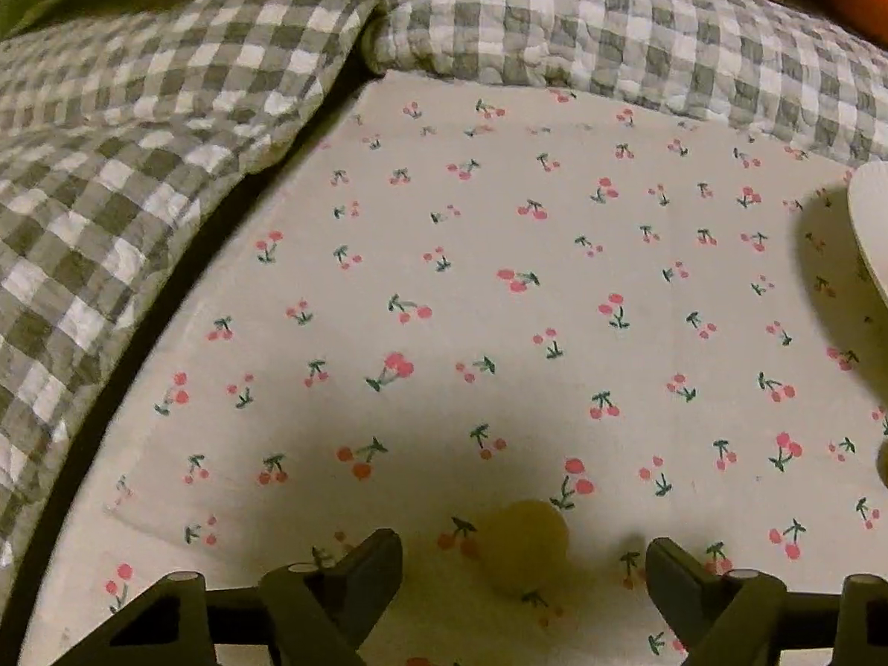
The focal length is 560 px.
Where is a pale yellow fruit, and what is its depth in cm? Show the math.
Position in the image: (522, 545)
Edge pixels: (483, 568), (567, 526)
Span in pixels = √((567 - 483)² + (568 - 526)²) = 94 px
True span ≈ 2.7 cm
Distance from the camera = focal length · true span / span in pixels = 560 · 2.7 / 94 = 16.1 cm
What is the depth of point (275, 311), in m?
0.21
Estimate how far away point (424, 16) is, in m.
0.27
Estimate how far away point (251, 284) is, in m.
0.21
